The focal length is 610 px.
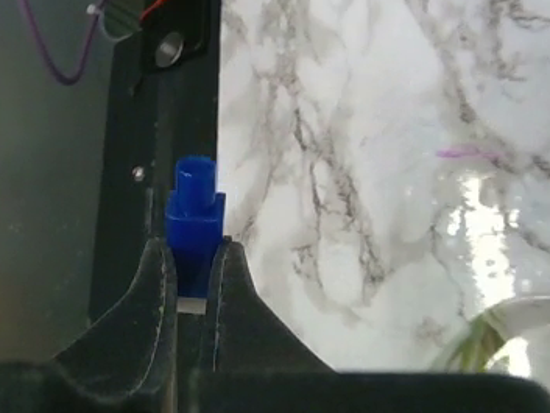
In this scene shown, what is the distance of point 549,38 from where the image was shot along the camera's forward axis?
305 mm

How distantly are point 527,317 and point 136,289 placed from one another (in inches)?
8.47

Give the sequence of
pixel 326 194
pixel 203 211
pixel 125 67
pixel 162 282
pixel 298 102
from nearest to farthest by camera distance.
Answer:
pixel 162 282
pixel 203 211
pixel 326 194
pixel 298 102
pixel 125 67

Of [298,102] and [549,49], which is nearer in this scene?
[549,49]

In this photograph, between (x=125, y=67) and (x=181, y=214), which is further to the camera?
(x=125, y=67)

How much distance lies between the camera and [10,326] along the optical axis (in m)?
0.52

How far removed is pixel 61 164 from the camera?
1.754 ft

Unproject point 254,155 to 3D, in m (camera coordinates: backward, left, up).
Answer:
(-0.401, 0.014, 0.034)

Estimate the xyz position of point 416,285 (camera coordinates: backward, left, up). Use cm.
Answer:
(-31.5, -7.0, -3.9)

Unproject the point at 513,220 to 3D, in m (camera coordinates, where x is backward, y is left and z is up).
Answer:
(-0.295, -0.111, -0.006)

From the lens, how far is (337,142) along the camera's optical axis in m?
0.36

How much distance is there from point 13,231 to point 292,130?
312mm

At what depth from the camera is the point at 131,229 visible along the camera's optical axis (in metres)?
0.45

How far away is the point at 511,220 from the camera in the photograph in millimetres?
295

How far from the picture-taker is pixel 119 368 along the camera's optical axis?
0.249 ft

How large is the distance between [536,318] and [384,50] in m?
0.17

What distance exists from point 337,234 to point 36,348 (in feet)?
0.94

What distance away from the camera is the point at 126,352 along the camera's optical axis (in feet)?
0.27

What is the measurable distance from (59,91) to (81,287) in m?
0.21

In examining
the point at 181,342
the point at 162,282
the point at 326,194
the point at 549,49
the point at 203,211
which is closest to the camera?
the point at 181,342

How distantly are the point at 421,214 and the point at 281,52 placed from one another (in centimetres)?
15.7

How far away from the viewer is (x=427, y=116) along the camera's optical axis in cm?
33.4

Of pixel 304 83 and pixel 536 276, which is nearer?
pixel 536 276
